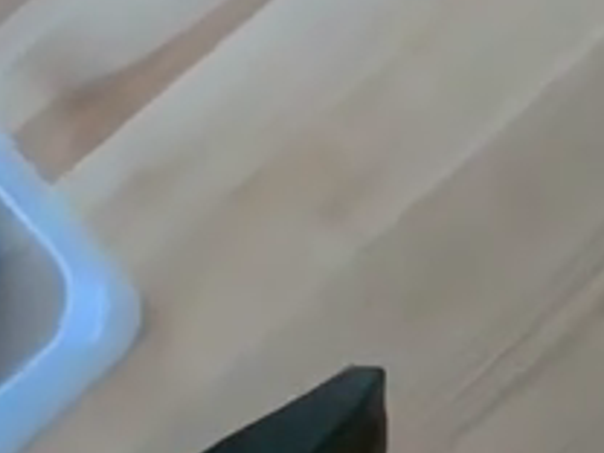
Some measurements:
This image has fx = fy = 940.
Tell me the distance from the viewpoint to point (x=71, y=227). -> 0.335 metres, roughly.
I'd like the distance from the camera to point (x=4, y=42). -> I'd estimate 0.357 metres.
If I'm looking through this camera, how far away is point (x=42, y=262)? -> Roughly 0.341 metres from the viewpoint.
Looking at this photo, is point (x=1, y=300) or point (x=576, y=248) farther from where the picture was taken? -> Point (x=1, y=300) is the more distant one.
